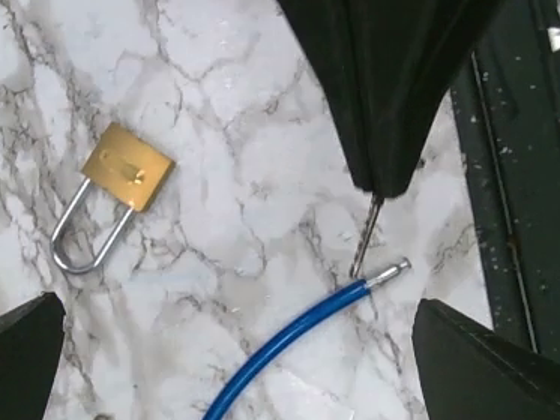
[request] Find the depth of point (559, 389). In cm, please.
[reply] Looks like 8.8 centimetres.
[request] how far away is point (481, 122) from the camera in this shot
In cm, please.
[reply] 41.3 centimetres or so.
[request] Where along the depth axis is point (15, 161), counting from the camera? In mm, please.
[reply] Point (15, 161) sits about 454 millimetres away.
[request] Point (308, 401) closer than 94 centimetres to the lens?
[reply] yes
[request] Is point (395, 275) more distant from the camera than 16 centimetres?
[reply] yes
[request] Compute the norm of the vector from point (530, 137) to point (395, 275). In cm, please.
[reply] Best guess: 13.1 centimetres.
